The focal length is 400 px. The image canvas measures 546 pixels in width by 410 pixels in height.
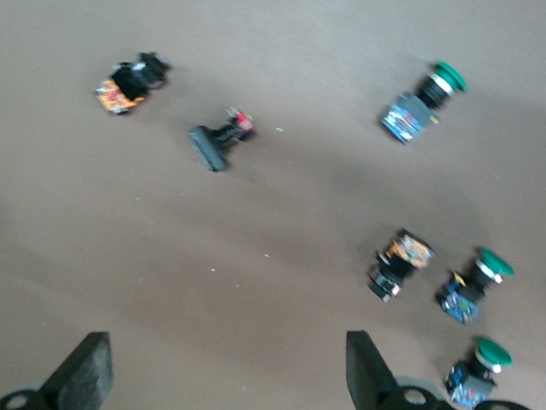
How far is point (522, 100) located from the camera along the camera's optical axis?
40.1 centimetres

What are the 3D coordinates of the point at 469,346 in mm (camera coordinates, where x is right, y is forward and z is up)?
(229, 481, -165)

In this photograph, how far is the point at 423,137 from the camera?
0.418 m

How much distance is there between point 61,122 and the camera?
0.444m

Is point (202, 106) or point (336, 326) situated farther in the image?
point (336, 326)

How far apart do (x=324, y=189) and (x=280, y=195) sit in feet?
0.158

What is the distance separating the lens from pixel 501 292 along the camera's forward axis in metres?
0.459

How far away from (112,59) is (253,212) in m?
0.225

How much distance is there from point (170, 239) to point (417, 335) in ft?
1.024

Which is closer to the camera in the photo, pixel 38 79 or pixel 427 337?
pixel 38 79

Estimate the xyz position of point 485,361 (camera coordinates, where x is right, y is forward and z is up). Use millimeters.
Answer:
(234, 456, -173)

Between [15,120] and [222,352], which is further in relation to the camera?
[222,352]

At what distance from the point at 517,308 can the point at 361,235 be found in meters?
0.195

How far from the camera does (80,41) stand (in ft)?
1.365

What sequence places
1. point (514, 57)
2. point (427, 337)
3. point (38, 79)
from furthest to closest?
1. point (427, 337)
2. point (38, 79)
3. point (514, 57)

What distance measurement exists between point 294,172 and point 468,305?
0.761ft

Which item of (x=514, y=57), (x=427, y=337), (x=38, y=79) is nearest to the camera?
(x=514, y=57)

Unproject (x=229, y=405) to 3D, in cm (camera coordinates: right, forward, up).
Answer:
(-5.8, 53.7, -26.6)

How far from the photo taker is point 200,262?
0.479m

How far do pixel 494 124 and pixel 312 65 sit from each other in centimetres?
19.2

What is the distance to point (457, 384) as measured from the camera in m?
0.469

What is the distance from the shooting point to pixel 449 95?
0.383m

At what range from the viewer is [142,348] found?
0.523m
